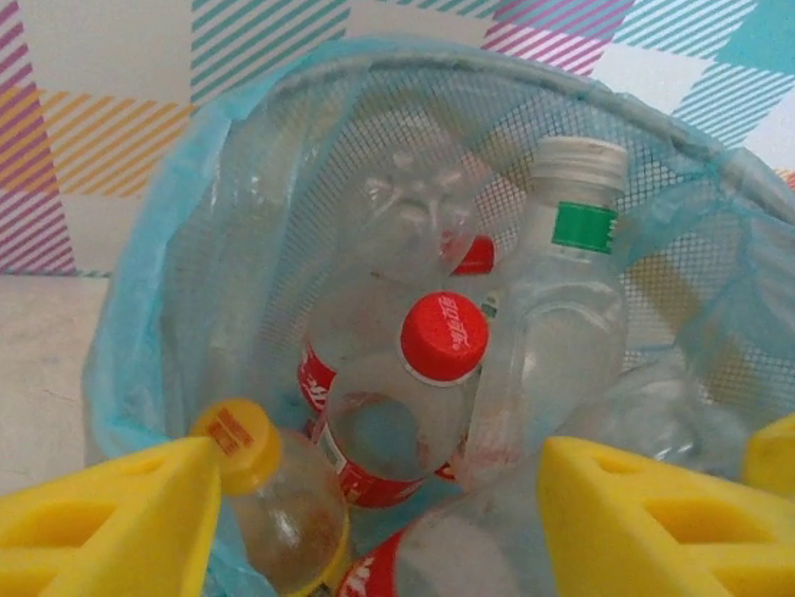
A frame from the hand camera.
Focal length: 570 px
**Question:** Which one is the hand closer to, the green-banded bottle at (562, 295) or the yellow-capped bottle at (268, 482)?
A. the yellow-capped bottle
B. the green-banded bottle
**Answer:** A

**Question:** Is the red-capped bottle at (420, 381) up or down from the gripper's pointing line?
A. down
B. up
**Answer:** A

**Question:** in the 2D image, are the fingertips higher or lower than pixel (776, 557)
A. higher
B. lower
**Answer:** A

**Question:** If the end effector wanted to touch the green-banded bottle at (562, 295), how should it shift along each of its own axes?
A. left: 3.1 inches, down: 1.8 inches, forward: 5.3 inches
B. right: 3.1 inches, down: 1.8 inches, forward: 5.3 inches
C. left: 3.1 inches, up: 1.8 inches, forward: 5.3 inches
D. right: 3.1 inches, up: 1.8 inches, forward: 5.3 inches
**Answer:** B

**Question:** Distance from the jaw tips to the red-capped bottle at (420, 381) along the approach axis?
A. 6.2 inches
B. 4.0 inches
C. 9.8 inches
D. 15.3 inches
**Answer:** B

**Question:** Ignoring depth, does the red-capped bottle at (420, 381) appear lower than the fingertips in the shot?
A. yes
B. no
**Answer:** B

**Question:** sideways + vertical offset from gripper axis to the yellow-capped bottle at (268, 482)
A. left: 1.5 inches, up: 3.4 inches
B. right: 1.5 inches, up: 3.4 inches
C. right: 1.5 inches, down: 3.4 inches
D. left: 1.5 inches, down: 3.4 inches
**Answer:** D

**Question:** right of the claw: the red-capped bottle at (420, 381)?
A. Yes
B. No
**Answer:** A

